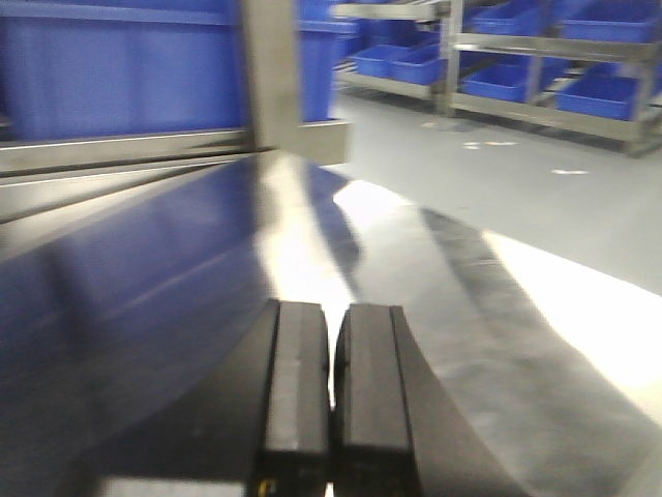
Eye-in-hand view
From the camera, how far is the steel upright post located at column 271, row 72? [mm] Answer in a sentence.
The z-distance from the camera to the steel upright post located at column 271, row 72 is 663 millimeters.
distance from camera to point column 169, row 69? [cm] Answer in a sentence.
In camera coordinates, point column 169, row 69 has a depth of 64.9 centimeters.
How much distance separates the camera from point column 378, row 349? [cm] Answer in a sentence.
In this image, the depth of point column 378, row 349 is roughly 9.5 centimeters.
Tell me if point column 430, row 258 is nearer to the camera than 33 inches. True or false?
true
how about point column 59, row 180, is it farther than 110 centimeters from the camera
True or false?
false
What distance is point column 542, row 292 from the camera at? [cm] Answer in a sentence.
Seen from the camera, point column 542, row 292 lies at a depth of 35.7 centimeters.
